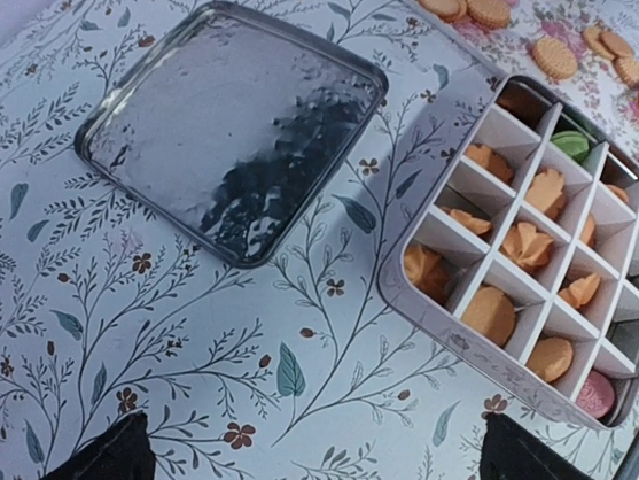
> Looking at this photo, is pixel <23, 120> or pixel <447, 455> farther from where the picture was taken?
Pixel <23, 120>
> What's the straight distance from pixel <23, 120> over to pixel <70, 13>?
About 13.8 cm
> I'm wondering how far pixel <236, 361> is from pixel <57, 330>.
About 13.1 cm
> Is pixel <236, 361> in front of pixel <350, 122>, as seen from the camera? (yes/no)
Yes
